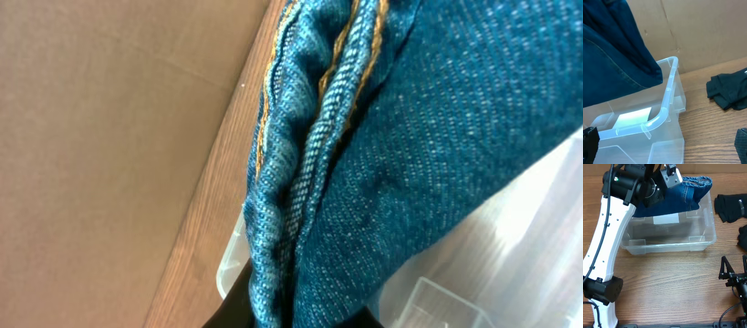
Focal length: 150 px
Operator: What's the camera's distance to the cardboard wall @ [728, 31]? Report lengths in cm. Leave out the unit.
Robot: 54.0
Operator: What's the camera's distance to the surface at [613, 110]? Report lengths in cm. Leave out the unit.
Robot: 54.4
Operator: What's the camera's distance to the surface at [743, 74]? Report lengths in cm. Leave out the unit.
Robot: 38.6
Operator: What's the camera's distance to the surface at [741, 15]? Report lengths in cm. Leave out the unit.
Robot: 50.8
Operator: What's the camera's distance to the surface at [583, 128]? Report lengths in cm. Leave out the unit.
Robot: 49.6
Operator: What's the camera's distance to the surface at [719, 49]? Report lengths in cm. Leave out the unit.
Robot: 57.6
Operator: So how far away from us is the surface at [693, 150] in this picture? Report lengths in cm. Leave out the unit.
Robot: 29.6
